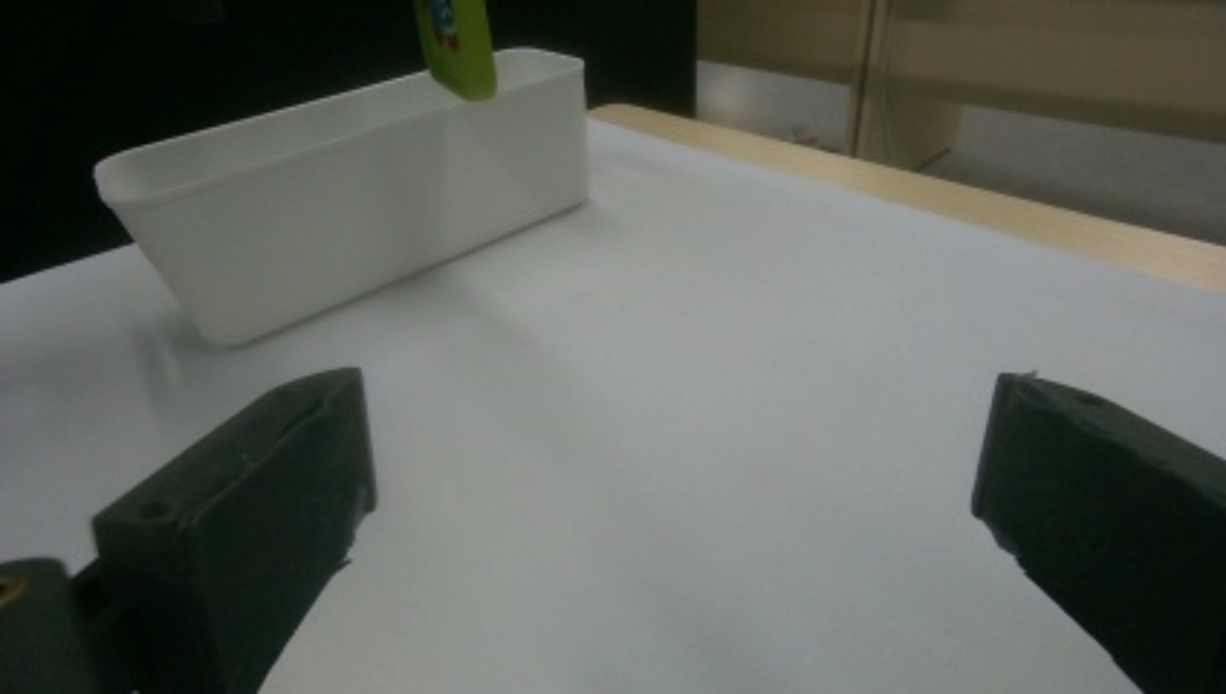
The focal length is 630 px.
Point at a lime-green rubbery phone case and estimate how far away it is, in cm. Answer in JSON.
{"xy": [449, 50], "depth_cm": 29.4}
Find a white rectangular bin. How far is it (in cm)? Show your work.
Location: (299, 203)
Edges: (149, 256), (584, 139)
Apparent size = sqrt((584 - 149)^2 + (256 - 139)^2) = 450 px
Real size ≈ 25.3 cm
Distance = focal length * real size / apparent size = 630 * 25.3 / 450 = 35.4 cm
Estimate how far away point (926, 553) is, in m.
0.209
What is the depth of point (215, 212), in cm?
30.6
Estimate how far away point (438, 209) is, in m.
0.377
